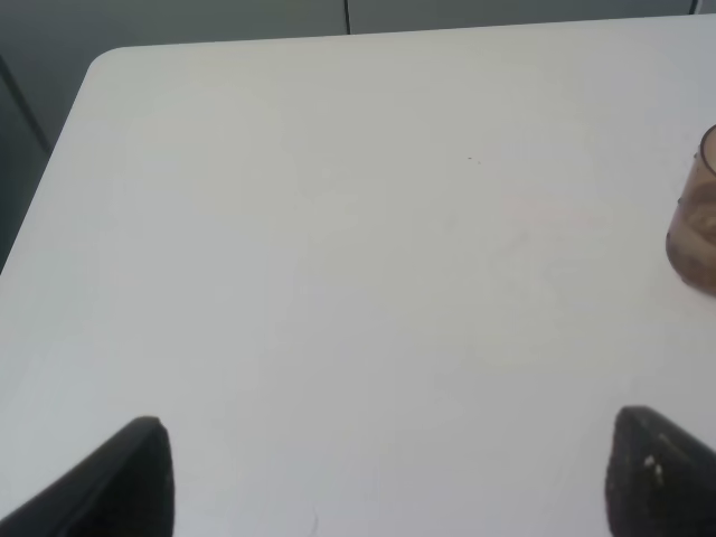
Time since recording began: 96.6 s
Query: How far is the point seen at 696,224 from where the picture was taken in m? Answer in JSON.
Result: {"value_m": 0.412}
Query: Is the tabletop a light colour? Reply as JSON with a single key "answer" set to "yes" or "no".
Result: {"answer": "yes"}
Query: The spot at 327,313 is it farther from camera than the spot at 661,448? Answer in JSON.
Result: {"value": true}
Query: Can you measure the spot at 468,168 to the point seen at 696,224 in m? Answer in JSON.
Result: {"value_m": 0.175}
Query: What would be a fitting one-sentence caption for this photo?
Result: A mostly bare white tabletop with a brownish see-through container at the right edge.
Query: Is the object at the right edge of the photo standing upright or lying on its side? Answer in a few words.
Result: Standing upright
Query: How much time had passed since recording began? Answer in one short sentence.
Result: 96.6 seconds had passed since recording began.
